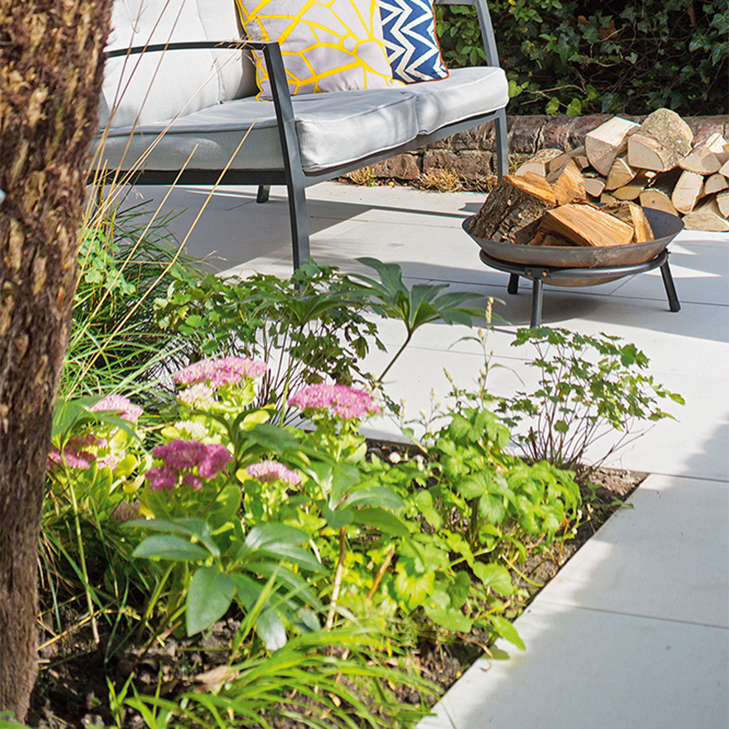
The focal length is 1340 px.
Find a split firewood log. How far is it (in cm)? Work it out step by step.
Location: (586, 226)
Endpoints: (541, 218), (632, 234)
Size in the image = √((632 − 541)² + (234 − 218)²) = 92 px
Physical size ≈ 23.5 cm
Depth = focal length × physical size ÷ size in the image = 1340 × 23.5 ÷ 92 = 342.3 cm
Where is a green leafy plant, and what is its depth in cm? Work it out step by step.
Location: (273, 324)
Endpoints: (155, 304), (380, 344)
Size in the image = √((380 − 155)² + (344 − 304)²) = 229 px
Physical size ≈ 45.7 cm
Depth = focal length × physical size ÷ size in the image = 1340 × 45.7 ÷ 229 = 267.4 cm
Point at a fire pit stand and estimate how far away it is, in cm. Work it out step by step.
Location: (576, 276)
Endpoints: (486, 264), (671, 277)
Size in the image = √((671 − 486)² + (277 − 264)²) = 185 px
Physical size ≈ 47.3 cm
Depth = focal length × physical size ÷ size in the image = 1340 × 47.3 ÷ 185 = 342.6 cm
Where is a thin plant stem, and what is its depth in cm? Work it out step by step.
Location: (83, 564)
Endpoints: (70, 481), (96, 644)
Size in the image = √((96 − 70)² + (644 − 481)²) = 165 px
Physical size ≈ 26.4 cm
Depth = focal length × physical size ÷ size in the image = 1340 × 26.4 ÷ 165 = 214.4 cm
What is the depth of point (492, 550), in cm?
236.3
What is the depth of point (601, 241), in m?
3.365
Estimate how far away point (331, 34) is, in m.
4.452
